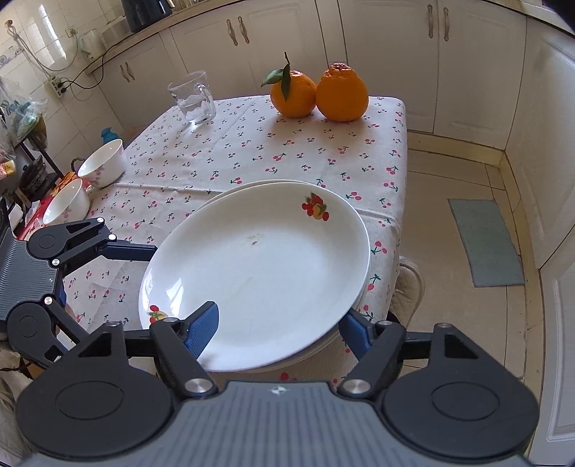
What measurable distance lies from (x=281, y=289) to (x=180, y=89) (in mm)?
429

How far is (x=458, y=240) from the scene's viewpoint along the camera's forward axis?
0.794 meters

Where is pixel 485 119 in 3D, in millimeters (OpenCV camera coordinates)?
(889, -549, 793)

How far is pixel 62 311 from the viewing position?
0.473ft

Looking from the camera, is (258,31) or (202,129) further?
(258,31)

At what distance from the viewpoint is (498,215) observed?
79.7 cm

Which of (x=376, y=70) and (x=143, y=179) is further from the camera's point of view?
(x=376, y=70)

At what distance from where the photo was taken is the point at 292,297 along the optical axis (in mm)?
174

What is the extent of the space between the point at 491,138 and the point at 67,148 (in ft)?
8.032

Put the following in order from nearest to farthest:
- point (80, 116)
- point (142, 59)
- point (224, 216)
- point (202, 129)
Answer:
point (224, 216), point (202, 129), point (142, 59), point (80, 116)

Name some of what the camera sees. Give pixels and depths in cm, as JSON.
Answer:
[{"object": "top plate", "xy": [259, 273], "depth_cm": 20.1}, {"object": "table", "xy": [251, 151], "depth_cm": 37.4}, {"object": "small green mat", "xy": [484, 240], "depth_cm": 76.0}]

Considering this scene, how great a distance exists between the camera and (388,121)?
35.3 cm

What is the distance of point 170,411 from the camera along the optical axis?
0.151 ft

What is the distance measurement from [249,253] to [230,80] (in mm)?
1274

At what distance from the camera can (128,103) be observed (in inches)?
57.30

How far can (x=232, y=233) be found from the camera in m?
0.231

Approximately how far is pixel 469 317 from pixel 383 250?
2.188 feet

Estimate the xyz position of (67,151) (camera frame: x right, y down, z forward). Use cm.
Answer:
(-144.1, -64.6, 130.5)
